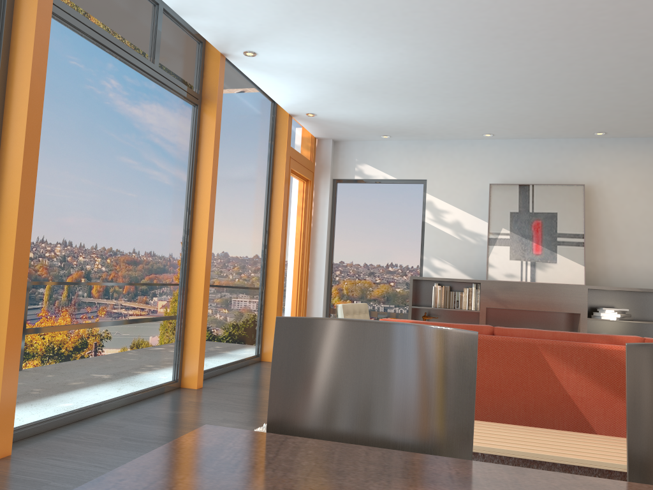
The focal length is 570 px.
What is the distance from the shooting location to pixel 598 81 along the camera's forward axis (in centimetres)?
555

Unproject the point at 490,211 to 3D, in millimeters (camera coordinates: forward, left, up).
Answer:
(7672, -2219, 387)

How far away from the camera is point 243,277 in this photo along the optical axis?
257 inches

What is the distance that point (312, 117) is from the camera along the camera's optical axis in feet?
24.1

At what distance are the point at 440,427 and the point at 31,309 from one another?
302 centimetres

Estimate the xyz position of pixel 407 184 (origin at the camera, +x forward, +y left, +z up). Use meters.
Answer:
(8.28, -1.19, 0.81)

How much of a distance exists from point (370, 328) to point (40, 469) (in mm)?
2395

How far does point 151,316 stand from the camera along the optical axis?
4744 mm

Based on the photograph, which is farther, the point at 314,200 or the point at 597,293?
the point at 314,200

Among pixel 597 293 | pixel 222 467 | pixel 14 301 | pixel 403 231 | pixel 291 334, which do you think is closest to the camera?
pixel 222 467

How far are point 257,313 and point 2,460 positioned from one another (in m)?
4.08

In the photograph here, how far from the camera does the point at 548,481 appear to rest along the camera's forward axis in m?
1.05

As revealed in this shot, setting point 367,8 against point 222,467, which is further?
point 367,8

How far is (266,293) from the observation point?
712cm

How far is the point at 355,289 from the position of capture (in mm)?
8363

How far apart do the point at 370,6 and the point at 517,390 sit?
2947 millimetres

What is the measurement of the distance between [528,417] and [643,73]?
382 cm

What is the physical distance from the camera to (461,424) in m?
1.24

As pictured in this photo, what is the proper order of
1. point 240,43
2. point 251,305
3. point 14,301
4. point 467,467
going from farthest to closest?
point 251,305 > point 240,43 > point 14,301 > point 467,467

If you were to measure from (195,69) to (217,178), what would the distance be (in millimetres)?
1035

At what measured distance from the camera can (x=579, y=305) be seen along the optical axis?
269 inches

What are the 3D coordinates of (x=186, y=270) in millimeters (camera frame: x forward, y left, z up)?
(5214, 1291, -284)
